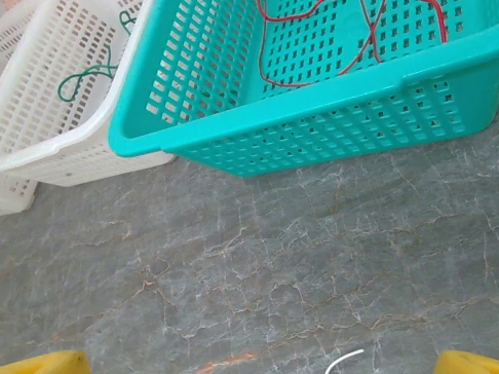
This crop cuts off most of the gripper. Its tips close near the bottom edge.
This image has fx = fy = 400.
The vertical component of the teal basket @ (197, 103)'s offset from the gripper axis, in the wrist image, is 1.4 cm up.
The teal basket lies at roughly 32.8 cm from the camera.
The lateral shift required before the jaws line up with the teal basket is 5.1 cm left.
